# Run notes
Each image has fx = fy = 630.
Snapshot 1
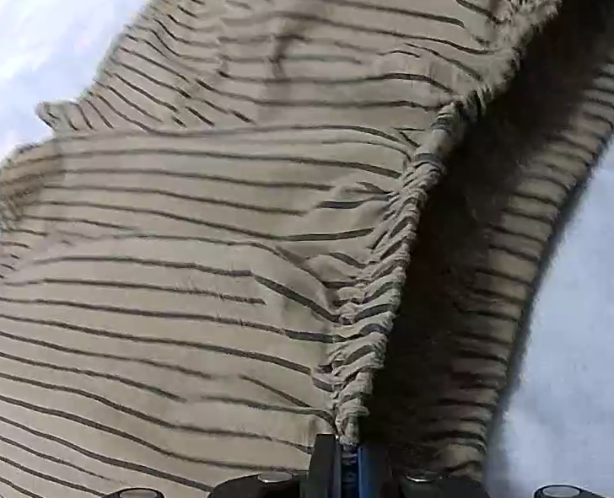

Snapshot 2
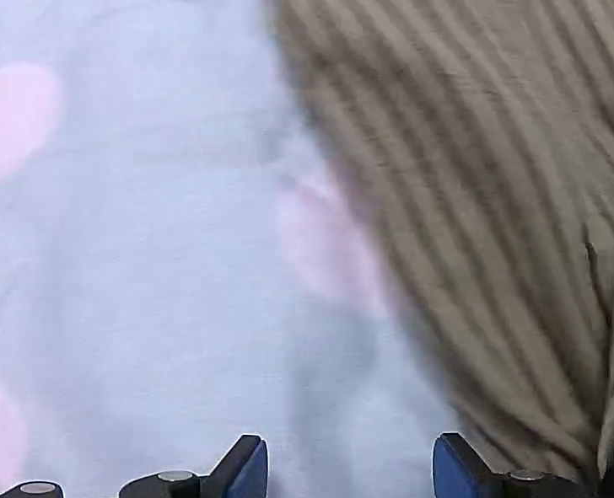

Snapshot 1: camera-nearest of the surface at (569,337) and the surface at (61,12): The surface at (569,337).
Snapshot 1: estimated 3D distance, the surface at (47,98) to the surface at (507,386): 53cm.
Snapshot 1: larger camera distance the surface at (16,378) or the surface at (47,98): The surface at (47,98).
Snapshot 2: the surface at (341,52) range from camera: 23cm.
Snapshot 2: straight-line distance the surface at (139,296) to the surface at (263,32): 13cm.
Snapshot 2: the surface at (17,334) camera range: 20cm.
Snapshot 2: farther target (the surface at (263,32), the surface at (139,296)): The surface at (263,32).
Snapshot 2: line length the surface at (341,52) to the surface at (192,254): 9cm.
